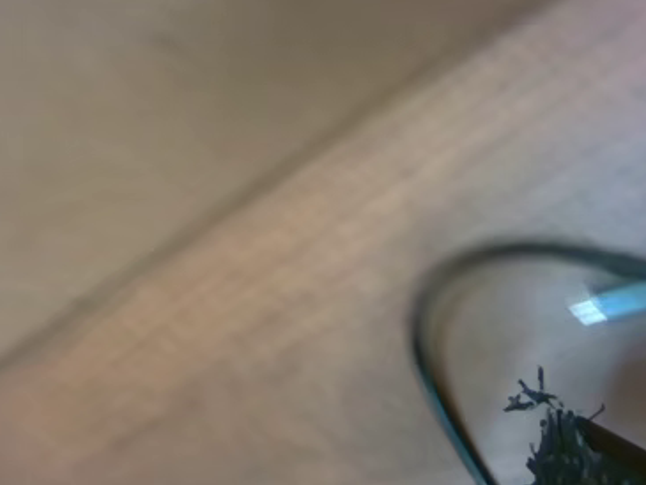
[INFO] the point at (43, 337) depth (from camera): 33.5cm.
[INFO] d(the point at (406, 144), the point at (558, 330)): 8.5cm.
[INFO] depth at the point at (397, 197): 22.4cm.
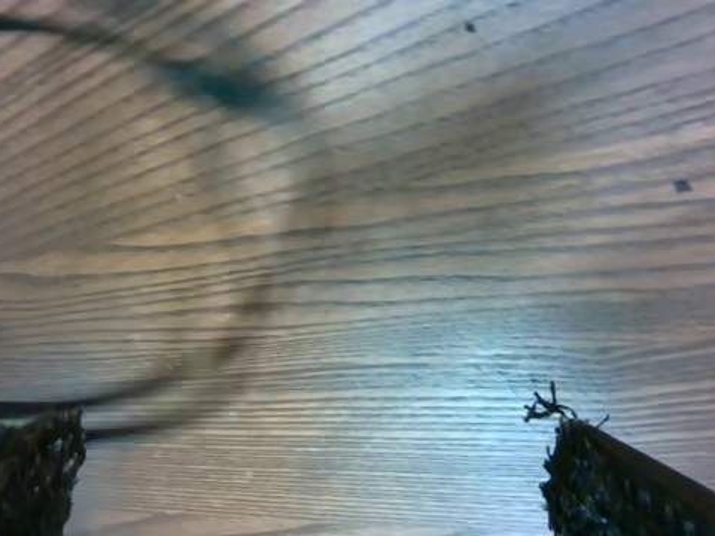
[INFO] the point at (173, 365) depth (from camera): 23.1cm.
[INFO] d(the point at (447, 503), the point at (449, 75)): 18.3cm.
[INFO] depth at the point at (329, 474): 23.3cm.
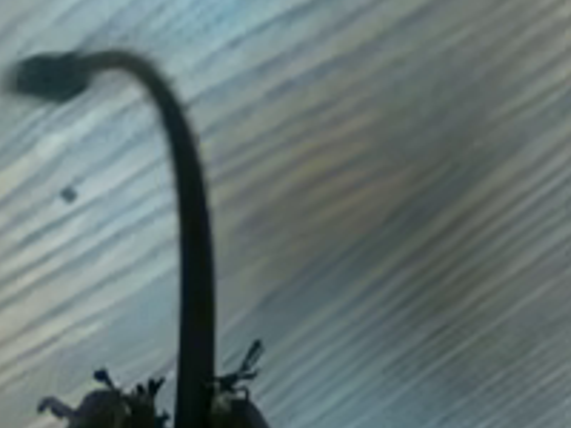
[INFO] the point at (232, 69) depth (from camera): 26.3cm.
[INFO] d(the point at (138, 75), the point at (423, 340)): 11.2cm.
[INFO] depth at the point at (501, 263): 27.3cm.
